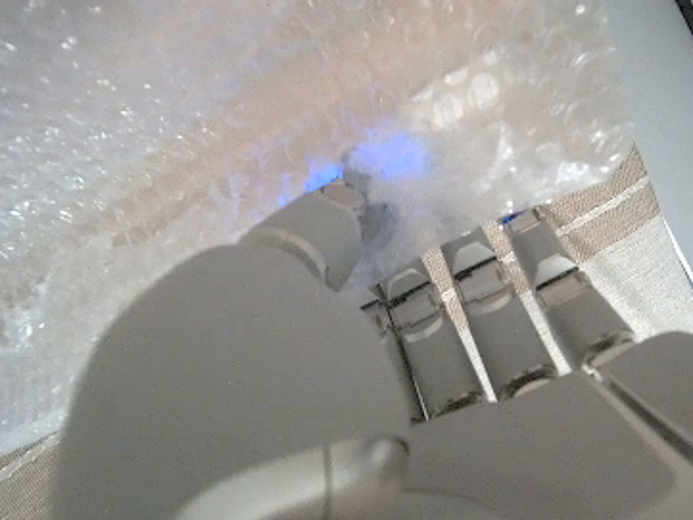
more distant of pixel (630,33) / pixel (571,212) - Pixel (630,33).
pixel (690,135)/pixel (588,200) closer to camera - Pixel (588,200).
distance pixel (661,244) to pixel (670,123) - 93 cm.
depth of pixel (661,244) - 60 cm.
